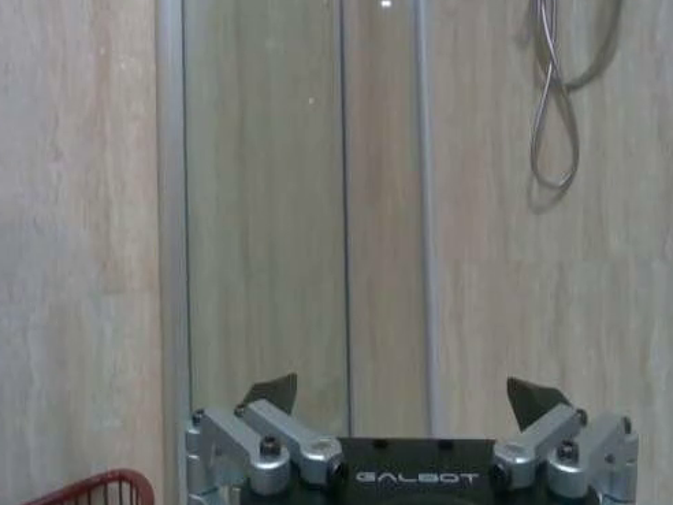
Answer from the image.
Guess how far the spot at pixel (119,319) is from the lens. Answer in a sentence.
That's 0.721 m.
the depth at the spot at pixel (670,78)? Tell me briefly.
Estimated at 0.956 m.
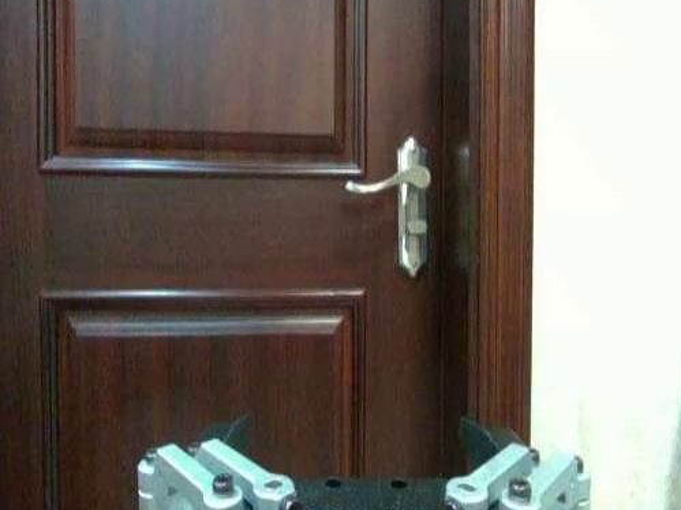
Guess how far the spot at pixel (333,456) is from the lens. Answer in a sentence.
That's 0.630 m.
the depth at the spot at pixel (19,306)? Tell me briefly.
Estimated at 0.582 m.
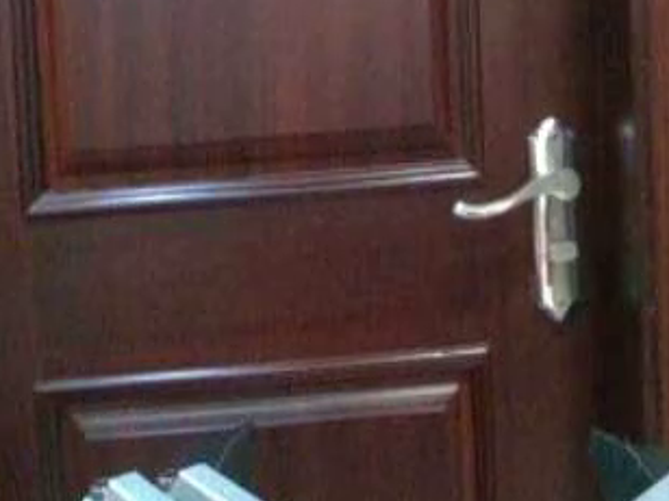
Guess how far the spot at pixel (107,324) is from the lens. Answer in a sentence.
That's 0.701 m.
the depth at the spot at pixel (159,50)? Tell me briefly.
Estimated at 0.682 m.
